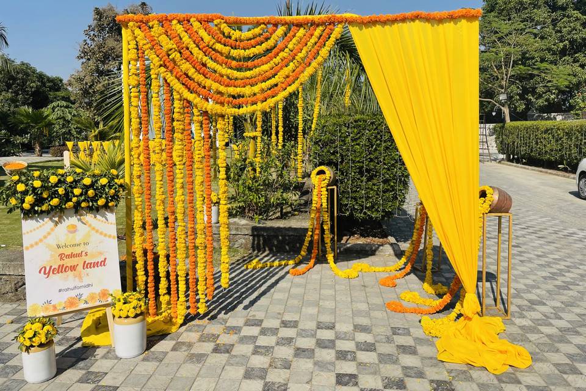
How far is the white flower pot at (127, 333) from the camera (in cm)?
368.9
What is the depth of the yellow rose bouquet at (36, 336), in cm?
330.9
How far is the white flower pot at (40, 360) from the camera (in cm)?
331.1
